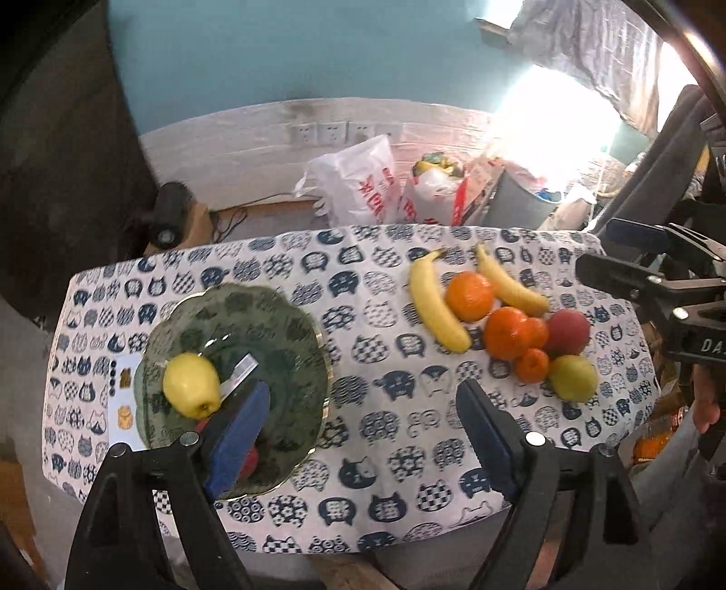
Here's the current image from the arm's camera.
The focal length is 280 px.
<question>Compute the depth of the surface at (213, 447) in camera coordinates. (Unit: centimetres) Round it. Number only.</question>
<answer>7</answer>
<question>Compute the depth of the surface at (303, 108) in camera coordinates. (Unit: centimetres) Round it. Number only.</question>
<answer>63</answer>
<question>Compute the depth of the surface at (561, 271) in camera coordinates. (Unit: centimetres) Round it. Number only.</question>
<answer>42</answer>
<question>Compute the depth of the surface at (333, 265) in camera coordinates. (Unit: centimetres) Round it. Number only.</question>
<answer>37</answer>
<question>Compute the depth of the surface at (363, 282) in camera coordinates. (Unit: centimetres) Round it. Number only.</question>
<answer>35</answer>
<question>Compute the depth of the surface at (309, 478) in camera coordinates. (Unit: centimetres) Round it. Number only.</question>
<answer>25</answer>
